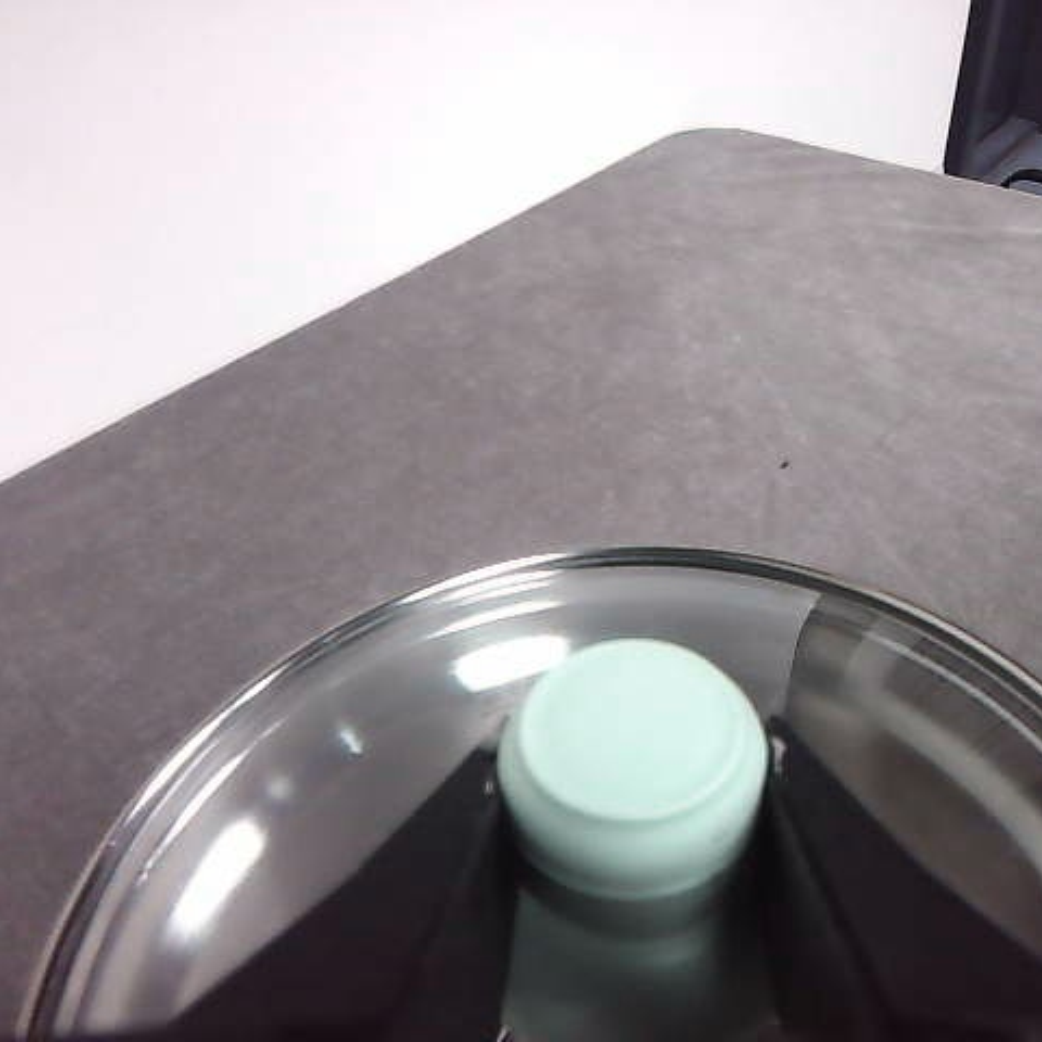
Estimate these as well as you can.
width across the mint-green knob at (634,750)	0.03 m
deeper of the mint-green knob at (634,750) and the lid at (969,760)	The lid
